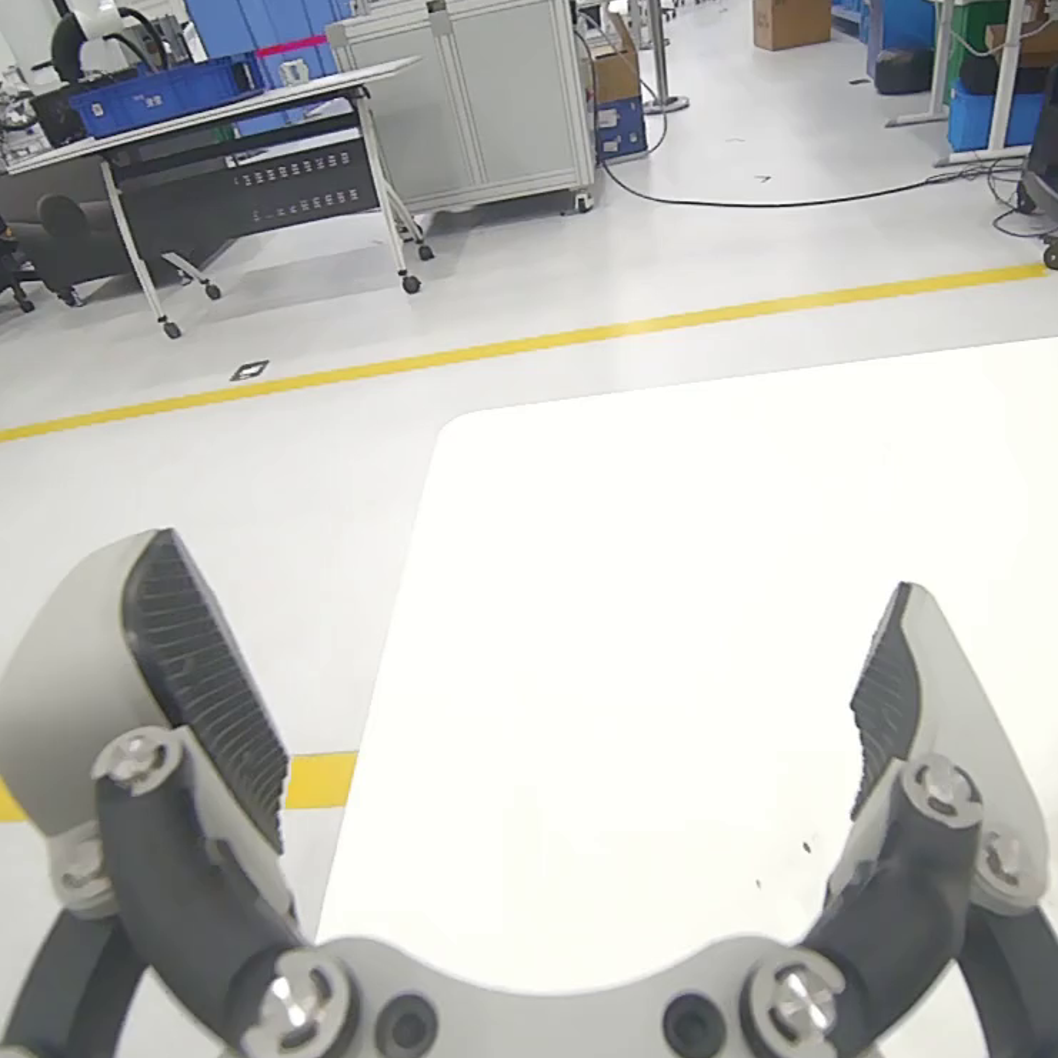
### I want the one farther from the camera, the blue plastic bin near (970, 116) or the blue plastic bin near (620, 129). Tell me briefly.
That would be the blue plastic bin near (620, 129).

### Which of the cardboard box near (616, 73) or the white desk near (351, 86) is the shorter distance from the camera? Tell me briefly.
I'd say the white desk.

